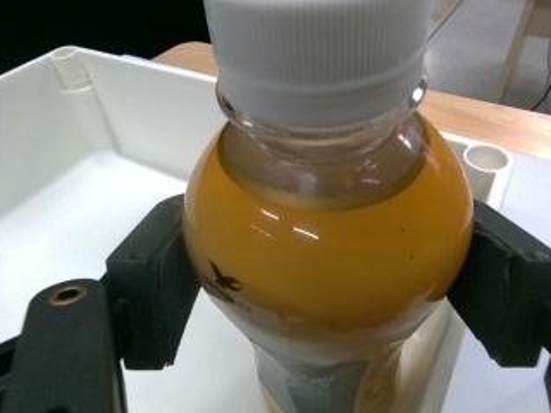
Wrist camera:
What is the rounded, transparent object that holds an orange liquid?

It is a plastic bottle.

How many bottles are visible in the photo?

There is one bottle visible.

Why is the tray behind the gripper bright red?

The tray is white, not red.

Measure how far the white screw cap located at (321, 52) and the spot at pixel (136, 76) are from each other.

around 22.5 cm

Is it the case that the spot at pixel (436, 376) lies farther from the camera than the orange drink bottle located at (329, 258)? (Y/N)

Y

